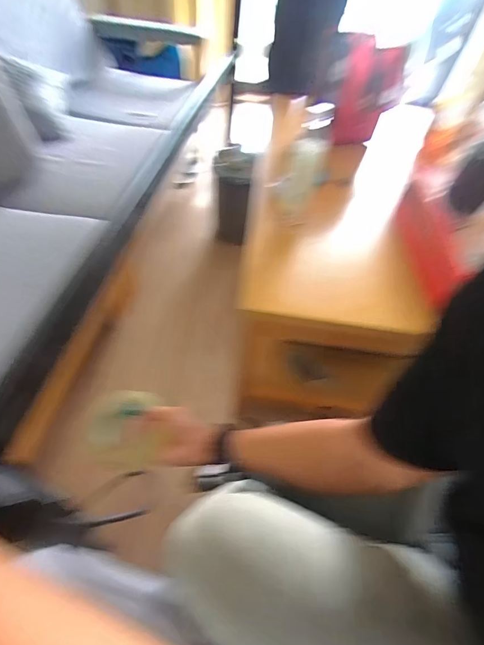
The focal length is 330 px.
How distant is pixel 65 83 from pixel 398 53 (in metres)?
0.985

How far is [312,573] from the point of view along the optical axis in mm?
276

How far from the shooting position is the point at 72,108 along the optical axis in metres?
1.244

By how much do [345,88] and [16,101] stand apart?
33.68 inches

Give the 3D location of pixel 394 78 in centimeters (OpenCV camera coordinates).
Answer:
(39.7, -63.3, 93.3)

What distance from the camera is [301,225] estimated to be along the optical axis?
72.5 centimetres

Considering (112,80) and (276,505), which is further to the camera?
(112,80)

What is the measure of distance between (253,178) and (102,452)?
970mm

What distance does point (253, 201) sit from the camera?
121.1 centimetres

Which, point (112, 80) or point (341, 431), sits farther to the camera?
point (112, 80)

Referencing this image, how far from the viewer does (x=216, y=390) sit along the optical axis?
93.6 cm

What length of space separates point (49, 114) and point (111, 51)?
622 mm

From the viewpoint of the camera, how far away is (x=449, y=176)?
0.711 metres

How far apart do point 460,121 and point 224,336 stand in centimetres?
87.3

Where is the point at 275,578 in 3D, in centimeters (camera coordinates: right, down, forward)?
(2.8, 21.3, 26.4)

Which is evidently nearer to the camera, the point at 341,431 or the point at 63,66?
the point at 341,431

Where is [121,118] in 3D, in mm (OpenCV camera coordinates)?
(-453, -756, 1268)

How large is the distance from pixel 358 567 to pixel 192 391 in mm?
665

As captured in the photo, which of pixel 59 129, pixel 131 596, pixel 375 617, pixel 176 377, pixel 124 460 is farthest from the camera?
pixel 59 129

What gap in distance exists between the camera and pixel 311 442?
402 mm

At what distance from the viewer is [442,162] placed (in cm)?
102.5

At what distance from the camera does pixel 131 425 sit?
1.635ft

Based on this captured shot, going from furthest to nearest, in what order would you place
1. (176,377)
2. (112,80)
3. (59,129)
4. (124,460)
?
1. (112,80)
2. (59,129)
3. (176,377)
4. (124,460)
